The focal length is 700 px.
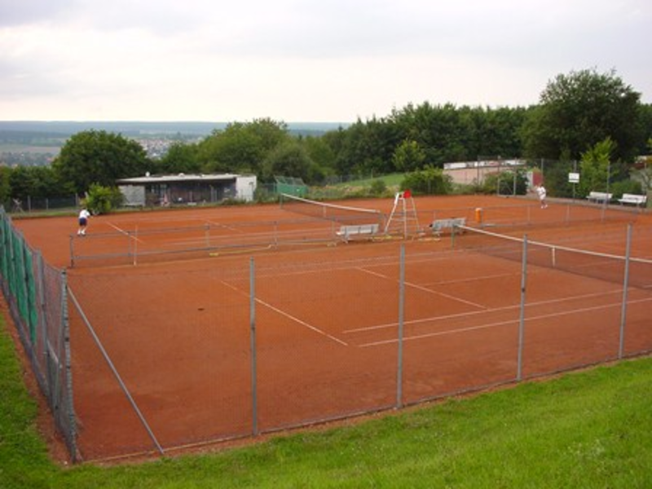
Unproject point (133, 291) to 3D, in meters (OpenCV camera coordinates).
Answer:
(-5.92, 1.44, 21.38)

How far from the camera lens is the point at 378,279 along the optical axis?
23.0m

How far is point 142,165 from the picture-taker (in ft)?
248

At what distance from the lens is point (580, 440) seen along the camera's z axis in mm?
8219

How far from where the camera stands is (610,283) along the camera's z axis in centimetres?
2195

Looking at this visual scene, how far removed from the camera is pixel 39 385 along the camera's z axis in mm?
12938

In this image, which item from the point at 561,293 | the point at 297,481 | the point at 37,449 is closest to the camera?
the point at 297,481

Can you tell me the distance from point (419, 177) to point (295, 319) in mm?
40380

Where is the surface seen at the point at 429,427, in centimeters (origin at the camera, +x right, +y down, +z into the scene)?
(165, 290, 1104)

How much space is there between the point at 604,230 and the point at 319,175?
148 ft

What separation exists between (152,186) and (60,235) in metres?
23.6

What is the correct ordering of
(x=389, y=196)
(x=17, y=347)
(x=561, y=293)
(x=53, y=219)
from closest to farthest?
(x=17, y=347) < (x=561, y=293) < (x=53, y=219) < (x=389, y=196)

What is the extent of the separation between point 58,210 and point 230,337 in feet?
132

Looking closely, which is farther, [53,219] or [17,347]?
[53,219]

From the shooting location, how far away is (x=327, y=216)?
41938 millimetres

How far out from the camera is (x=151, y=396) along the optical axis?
1273cm

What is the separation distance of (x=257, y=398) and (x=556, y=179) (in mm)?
43305

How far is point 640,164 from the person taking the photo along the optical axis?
198ft

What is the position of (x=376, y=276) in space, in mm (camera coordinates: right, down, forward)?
(1717, 1085, 23453)

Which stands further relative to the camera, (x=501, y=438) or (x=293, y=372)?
(x=293, y=372)

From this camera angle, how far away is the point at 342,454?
381 inches

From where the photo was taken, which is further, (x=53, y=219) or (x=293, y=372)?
(x=53, y=219)

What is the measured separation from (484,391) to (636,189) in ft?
125
